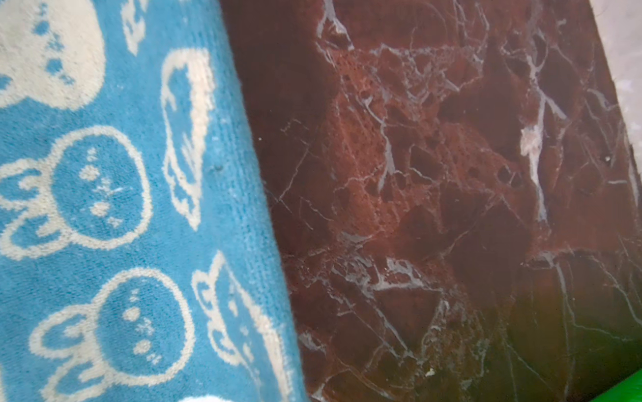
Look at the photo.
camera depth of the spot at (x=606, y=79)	0.29 m
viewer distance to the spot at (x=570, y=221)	0.26 m
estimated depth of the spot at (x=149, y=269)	0.14 m
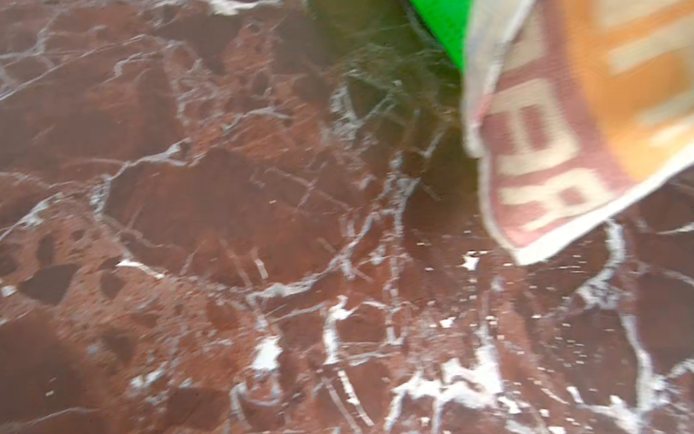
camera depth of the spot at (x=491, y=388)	0.28 m
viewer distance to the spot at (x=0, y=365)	0.21 m
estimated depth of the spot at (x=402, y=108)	0.38 m
